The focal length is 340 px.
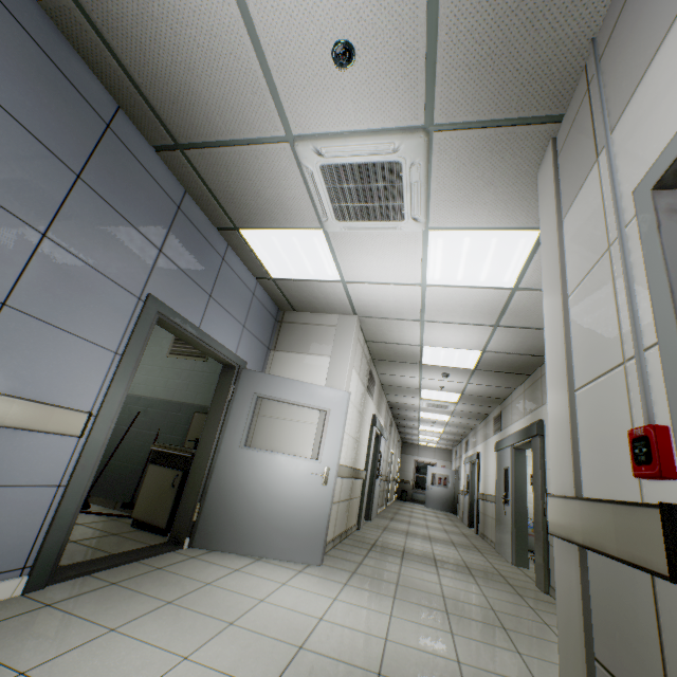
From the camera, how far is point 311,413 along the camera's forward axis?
188 inches

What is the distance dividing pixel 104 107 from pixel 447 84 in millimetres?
2367

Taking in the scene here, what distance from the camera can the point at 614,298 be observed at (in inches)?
51.9

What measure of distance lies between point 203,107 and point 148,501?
4209mm

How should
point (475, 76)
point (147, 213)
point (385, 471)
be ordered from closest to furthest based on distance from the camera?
point (475, 76), point (147, 213), point (385, 471)

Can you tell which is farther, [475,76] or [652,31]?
[475,76]

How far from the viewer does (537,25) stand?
1.69 metres

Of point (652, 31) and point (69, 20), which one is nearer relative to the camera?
point (652, 31)

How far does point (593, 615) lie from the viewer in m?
1.27

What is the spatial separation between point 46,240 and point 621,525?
317 cm

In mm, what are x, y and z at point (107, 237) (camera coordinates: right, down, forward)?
(-1726, -754, 2527)

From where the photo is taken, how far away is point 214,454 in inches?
159

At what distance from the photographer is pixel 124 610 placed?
85.9 inches

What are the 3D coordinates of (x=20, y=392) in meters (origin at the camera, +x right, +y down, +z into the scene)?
(-1.94, 0.33, 2.07)

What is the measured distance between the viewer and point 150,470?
4270 millimetres

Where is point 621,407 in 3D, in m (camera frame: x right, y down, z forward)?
(1.01, 0.25, 1.21)

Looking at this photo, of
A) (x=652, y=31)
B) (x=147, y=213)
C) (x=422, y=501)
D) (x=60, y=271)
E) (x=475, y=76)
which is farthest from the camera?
(x=422, y=501)

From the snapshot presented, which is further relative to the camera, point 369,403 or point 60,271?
point 369,403

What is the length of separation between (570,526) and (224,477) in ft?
11.4

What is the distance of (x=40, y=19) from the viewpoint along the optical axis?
6.59 feet

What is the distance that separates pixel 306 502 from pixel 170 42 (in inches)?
168

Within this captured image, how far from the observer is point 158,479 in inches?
164

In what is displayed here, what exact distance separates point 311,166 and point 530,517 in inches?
403
